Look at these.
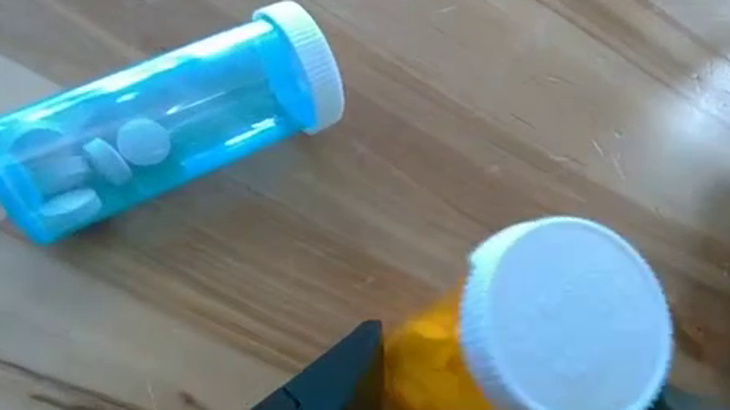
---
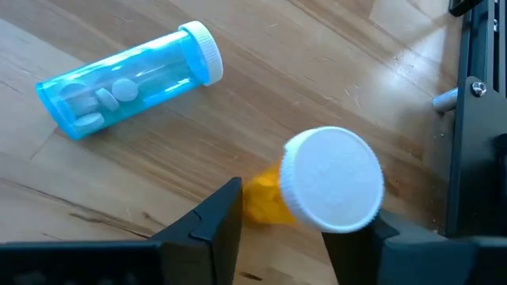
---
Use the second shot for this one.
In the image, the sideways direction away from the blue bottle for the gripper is right.
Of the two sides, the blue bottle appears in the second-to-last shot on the left.
